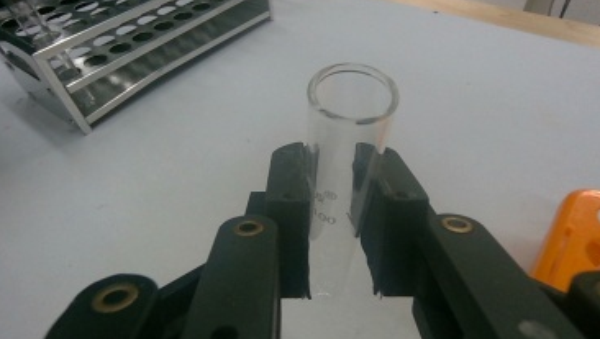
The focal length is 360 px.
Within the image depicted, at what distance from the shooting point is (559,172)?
0.237 metres

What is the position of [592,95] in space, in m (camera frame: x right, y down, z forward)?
(0.243, -0.061, 0.291)

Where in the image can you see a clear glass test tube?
(346,135)

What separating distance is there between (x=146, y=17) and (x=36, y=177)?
6.98 inches

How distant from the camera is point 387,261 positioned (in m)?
0.080

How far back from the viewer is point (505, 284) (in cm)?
5.6

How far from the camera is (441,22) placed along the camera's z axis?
0.393 m

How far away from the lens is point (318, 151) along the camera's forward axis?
7.9 cm

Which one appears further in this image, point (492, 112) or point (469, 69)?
point (469, 69)

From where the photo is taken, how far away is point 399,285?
3.25 inches

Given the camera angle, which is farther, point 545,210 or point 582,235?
point 545,210

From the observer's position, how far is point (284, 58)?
361 mm

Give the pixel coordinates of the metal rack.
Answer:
(122, 30)

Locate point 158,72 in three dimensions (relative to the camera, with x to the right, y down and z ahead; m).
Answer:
(-0.129, -0.088, 0.328)

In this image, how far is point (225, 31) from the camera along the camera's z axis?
14.74 inches

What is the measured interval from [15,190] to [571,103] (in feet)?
1.417

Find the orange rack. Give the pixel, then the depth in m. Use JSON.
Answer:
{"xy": [590, 233], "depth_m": 0.151}

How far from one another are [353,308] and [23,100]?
13.84 inches

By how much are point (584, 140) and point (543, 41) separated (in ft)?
0.486

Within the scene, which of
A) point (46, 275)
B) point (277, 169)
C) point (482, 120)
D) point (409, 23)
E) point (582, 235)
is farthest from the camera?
point (409, 23)
